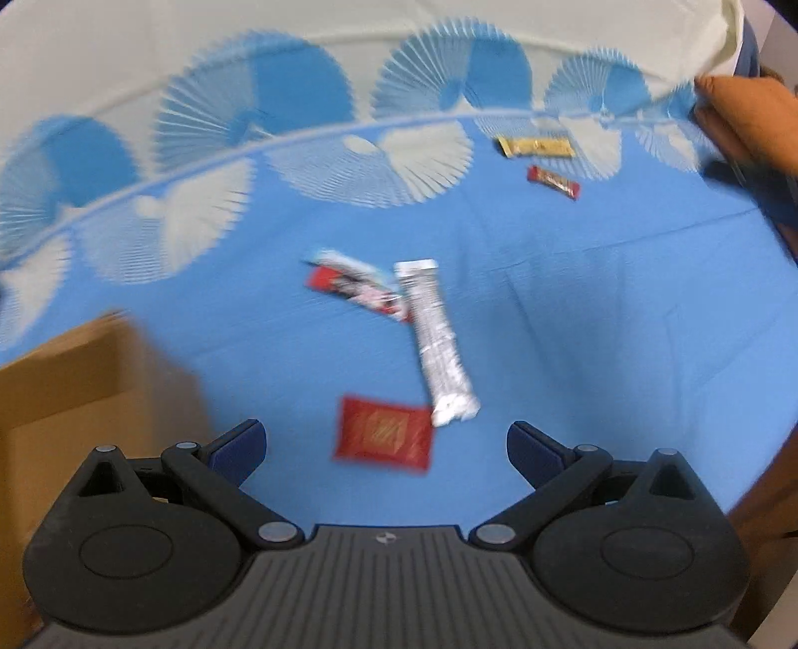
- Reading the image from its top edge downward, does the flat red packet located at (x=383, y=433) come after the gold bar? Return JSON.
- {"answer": "yes"}
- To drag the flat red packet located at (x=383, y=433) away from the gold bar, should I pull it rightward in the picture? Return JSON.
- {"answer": "no"}
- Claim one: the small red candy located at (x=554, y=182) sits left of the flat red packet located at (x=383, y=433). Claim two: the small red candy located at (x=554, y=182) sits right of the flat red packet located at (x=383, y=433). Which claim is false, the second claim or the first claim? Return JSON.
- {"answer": "the first claim"}
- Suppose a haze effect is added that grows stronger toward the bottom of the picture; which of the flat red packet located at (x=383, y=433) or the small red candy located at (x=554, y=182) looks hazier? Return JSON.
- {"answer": "the flat red packet"}
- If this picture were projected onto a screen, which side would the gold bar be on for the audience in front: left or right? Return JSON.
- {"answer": "right"}
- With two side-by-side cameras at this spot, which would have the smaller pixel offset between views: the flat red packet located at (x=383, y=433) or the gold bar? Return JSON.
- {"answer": "the gold bar"}
